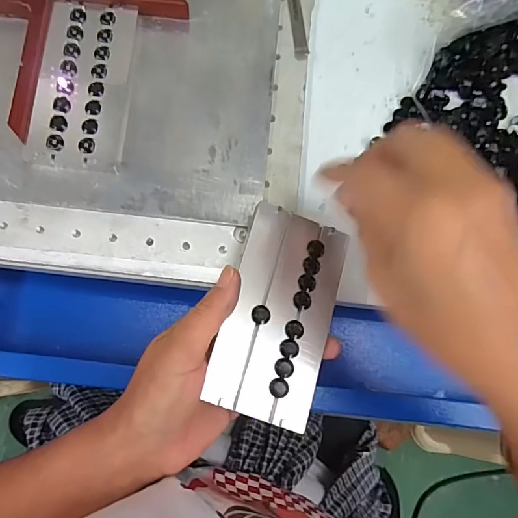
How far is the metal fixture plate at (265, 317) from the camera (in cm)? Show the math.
Opposite edges: (310, 219), (249, 416)
Actual size: about 12.1 cm
Size in the image = sqrt((310 - 249)^2 + (416 - 219)^2) = 206 px
Focal length: about 430 px
Depth = focal length * actual size / size in the image = 430 * 12.1 / 206 = 25.3 cm
